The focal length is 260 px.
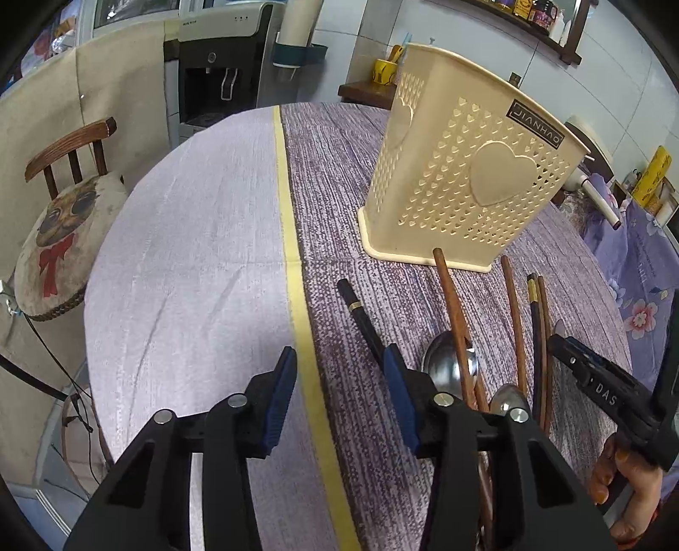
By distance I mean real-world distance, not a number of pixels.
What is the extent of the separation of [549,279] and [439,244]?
0.198 m

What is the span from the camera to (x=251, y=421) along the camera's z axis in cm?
6.6

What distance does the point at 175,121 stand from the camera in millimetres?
621

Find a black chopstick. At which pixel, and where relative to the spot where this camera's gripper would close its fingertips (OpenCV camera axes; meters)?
(361, 318), offset (0.013, -0.014, 0.031)

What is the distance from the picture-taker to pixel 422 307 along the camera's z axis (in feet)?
0.594

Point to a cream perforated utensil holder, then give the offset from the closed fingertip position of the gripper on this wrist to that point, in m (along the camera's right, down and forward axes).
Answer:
[462,186], offset (0.077, -0.097, 0.012)

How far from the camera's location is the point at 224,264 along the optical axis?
0.544 feet

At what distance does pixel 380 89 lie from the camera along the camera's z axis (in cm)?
68.7

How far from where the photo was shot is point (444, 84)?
8.9cm

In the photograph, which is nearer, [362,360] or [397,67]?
[362,360]

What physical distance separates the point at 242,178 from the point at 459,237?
0.203m

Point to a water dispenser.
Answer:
(221, 85)

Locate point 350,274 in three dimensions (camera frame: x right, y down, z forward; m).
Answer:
(0.007, -0.008, 0.185)

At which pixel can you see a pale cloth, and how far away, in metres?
[191,254], 0.165 metres

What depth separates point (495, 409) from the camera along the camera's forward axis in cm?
14.0

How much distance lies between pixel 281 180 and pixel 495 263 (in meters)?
0.232

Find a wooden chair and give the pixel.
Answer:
(63, 203)

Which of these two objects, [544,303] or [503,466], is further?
[544,303]

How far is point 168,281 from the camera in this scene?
0.149m

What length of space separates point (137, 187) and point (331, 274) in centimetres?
22.4

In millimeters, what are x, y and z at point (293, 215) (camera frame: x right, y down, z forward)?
(-39, -57, 208)
